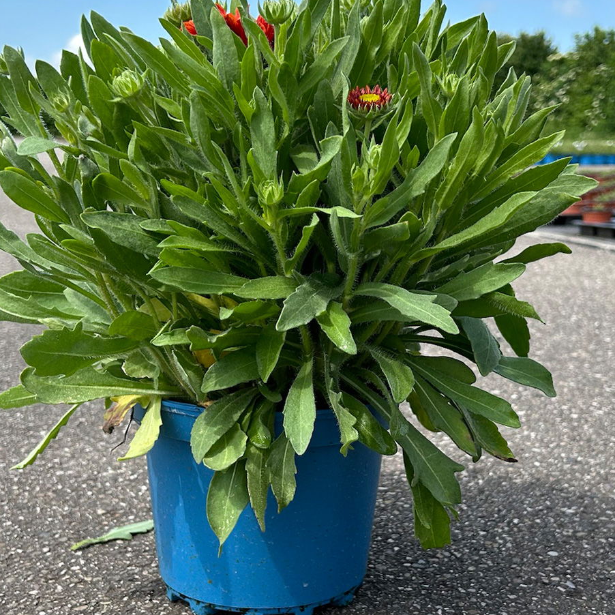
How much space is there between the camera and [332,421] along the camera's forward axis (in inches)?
67.9

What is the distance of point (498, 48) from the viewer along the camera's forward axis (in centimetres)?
186

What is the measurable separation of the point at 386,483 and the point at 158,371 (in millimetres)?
1316

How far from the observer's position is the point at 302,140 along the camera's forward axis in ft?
5.62

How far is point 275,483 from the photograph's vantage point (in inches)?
65.0

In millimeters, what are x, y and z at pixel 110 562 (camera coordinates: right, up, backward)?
(-518, -668, -2283)

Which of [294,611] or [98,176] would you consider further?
[294,611]

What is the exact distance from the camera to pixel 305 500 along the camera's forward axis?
1.80m

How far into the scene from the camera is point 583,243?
27.2ft

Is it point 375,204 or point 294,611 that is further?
point 294,611

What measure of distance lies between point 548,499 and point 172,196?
1722 mm

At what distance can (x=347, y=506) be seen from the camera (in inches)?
73.7

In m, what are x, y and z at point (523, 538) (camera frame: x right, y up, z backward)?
(0.60, -0.64, -2.43)

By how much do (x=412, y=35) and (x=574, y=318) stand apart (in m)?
3.91

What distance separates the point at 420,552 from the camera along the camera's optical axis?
91.5 inches

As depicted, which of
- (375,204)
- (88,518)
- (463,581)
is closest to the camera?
(375,204)

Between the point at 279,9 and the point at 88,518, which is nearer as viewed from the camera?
the point at 279,9

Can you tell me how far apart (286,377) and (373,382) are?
0.18 m

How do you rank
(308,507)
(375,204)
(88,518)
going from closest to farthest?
(375,204)
(308,507)
(88,518)

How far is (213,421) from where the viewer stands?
164 centimetres

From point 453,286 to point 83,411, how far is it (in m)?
2.36

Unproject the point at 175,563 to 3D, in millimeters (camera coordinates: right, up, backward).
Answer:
(-291, -564, -1923)

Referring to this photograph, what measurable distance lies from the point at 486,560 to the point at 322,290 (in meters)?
1.08
